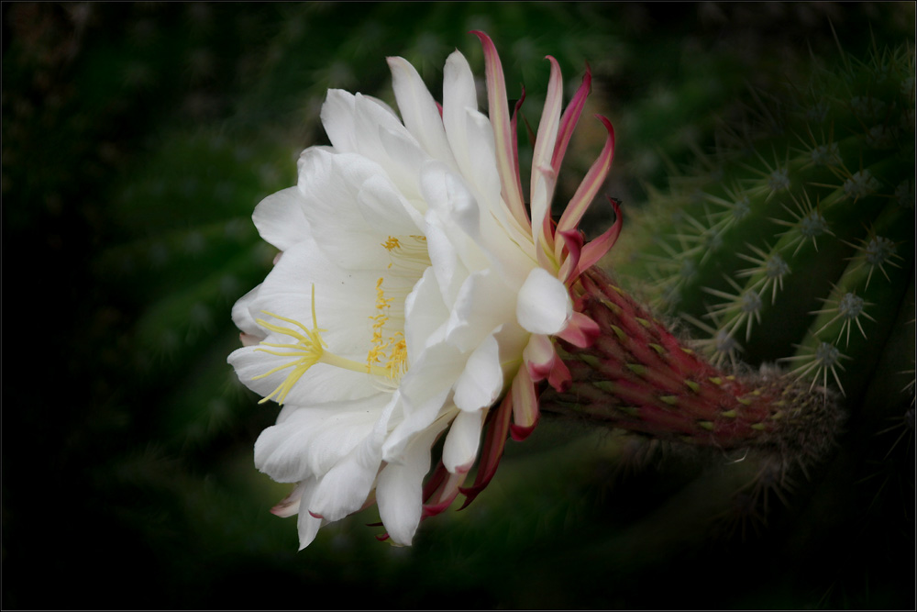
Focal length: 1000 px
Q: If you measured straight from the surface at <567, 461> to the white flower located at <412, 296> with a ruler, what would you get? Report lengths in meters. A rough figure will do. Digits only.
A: 0.20
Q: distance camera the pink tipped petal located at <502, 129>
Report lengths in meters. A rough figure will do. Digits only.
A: 0.31
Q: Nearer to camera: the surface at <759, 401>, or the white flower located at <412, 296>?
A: white flower located at <412, 296>
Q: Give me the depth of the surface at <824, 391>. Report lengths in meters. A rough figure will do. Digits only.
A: 0.37
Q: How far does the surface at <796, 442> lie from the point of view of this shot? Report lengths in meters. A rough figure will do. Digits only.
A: 0.37
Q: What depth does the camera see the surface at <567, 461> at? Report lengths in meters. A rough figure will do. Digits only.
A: 0.45
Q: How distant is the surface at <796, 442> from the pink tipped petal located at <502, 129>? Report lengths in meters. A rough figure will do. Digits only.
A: 0.17
